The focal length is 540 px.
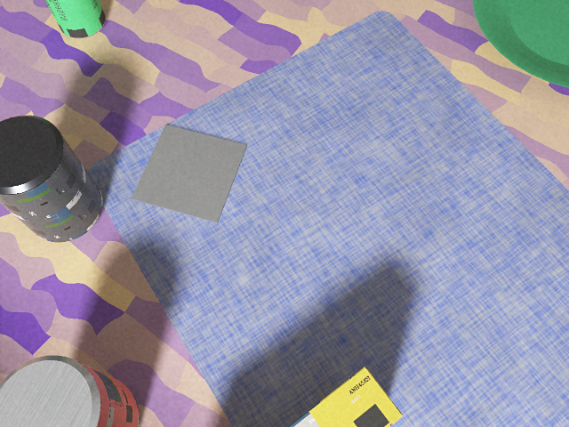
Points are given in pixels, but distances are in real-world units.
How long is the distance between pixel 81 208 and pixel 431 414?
13.89 inches

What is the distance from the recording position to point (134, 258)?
511 mm

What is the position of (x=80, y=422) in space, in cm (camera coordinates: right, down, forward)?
(-13.1, 13.5, 34.8)

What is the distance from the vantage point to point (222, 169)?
1.797 feet

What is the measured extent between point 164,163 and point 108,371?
0.680 ft

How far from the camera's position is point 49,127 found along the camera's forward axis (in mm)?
442

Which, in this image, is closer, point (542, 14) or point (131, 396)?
point (131, 396)

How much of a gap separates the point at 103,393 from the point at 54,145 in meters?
0.199

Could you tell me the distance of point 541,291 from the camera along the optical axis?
0.494m

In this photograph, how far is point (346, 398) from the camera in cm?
36.3

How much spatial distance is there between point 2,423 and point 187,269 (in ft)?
0.655

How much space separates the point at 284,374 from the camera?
0.466 metres

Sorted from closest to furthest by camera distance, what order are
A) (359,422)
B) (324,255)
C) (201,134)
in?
(359,422) → (324,255) → (201,134)

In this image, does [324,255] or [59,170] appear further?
[324,255]

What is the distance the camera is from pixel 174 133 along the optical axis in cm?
56.6

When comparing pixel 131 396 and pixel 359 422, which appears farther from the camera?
pixel 131 396

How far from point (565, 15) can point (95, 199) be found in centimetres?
55.9

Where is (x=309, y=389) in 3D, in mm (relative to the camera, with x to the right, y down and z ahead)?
(22, 149, 460)

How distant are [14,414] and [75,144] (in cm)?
29.8

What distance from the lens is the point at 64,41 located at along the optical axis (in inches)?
24.52

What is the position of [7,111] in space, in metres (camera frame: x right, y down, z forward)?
(-0.298, -0.110, 0.583)

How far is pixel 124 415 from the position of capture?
1.334 feet

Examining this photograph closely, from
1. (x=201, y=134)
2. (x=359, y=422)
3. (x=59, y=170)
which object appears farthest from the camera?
(x=201, y=134)
